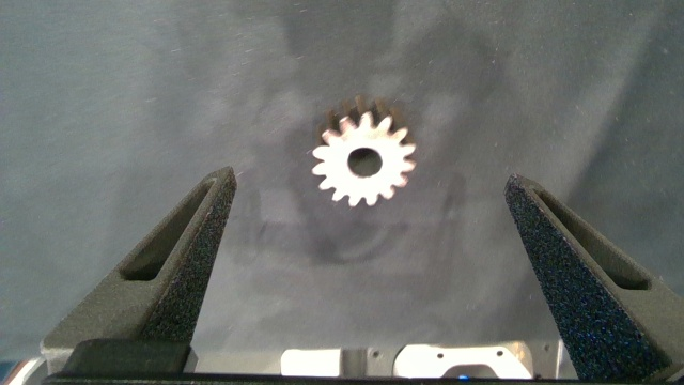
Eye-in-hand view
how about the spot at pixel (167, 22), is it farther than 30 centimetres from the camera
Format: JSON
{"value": false}
